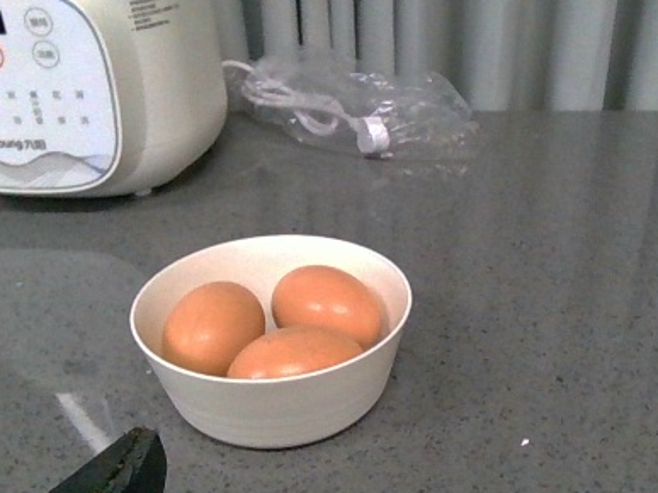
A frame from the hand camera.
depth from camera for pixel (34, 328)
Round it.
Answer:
0.36 metres
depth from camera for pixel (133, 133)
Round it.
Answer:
0.46 metres
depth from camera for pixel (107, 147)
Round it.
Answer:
0.45 metres
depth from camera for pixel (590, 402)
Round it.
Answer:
0.28 metres
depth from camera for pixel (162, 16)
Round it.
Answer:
0.46 metres
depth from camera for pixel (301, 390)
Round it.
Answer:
0.24 metres
